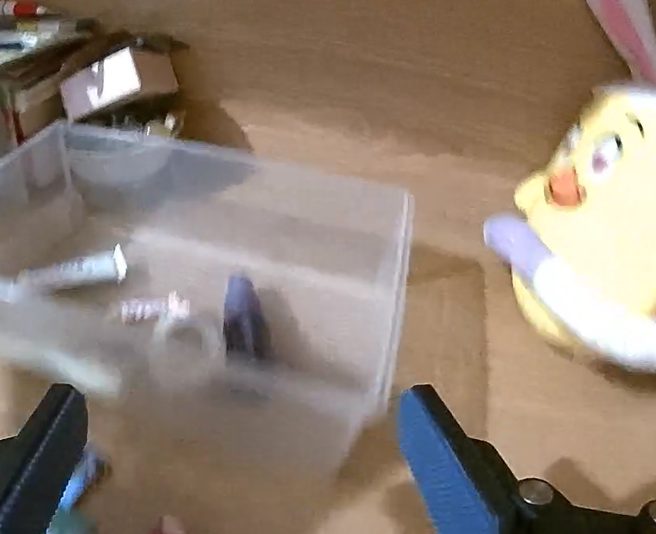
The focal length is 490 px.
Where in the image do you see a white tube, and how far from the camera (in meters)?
[78,268], 0.282 meters

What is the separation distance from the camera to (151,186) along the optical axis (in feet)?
1.065

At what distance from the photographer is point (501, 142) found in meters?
0.372

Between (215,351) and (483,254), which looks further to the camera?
(483,254)

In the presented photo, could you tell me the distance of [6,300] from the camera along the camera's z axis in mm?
184

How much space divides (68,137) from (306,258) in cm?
19.6

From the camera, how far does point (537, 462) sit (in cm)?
24.4

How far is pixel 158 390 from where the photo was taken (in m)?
0.203

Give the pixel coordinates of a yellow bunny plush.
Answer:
(627, 232)

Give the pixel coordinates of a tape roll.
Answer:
[179,337]

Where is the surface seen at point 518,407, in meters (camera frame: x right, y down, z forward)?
(0.118, 0.083, 0.273)

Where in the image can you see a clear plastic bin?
(393, 248)

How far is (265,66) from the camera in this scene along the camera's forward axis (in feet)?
1.223

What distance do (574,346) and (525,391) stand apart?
0.140 feet

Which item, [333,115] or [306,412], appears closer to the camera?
[306,412]

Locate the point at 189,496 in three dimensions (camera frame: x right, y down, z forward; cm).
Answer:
(-6.1, 10.8, 20.3)

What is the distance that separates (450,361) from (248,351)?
129mm

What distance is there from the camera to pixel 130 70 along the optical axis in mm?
319

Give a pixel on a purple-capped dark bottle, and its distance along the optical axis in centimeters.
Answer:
(243, 316), 26.4 centimeters

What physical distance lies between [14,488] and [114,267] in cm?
24.8

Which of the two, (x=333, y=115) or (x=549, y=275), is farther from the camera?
(x=333, y=115)

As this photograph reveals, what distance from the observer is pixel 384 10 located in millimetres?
328
